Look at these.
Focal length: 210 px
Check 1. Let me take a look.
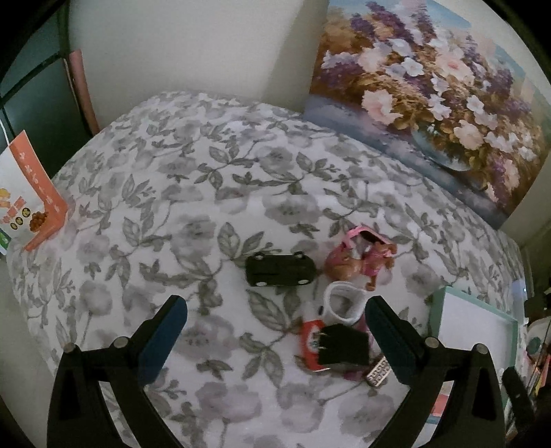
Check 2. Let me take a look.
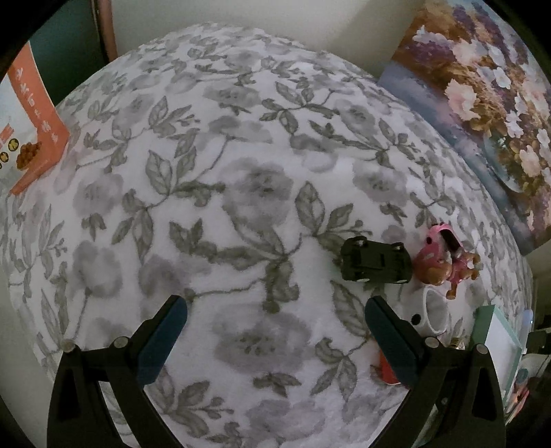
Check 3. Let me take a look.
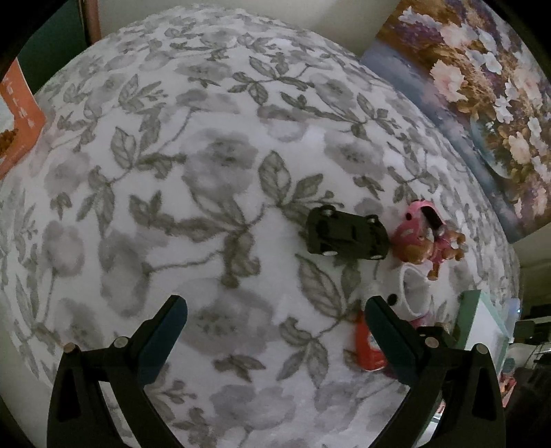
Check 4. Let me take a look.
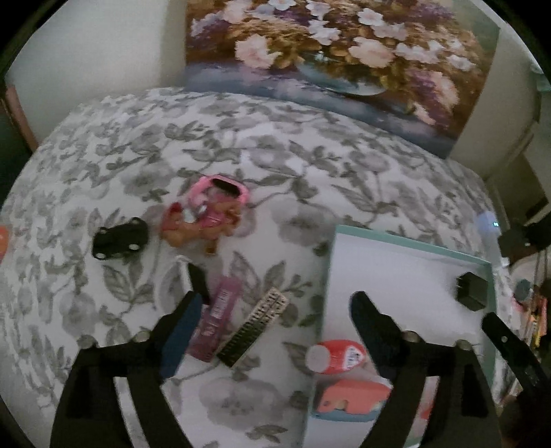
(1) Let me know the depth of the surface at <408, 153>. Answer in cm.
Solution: 32.1 centimetres.
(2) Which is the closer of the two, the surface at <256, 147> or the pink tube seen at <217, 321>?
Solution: The pink tube seen at <217, 321>.
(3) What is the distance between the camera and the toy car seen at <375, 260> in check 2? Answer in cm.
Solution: 15.1 centimetres.
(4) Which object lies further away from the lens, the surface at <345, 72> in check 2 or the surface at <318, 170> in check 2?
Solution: The surface at <345, 72> in check 2.
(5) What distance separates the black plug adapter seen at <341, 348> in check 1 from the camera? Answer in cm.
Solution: 15.7 centimetres.
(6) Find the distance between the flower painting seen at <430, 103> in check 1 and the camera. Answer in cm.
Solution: 26.4 centimetres.
